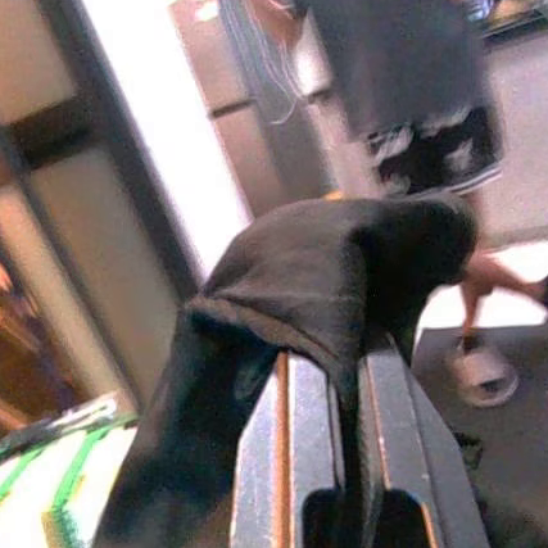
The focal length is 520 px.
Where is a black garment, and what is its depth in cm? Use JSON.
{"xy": [321, 272], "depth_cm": 9.8}
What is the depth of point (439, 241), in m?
0.110
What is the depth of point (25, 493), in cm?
27.3
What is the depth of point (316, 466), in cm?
6.8
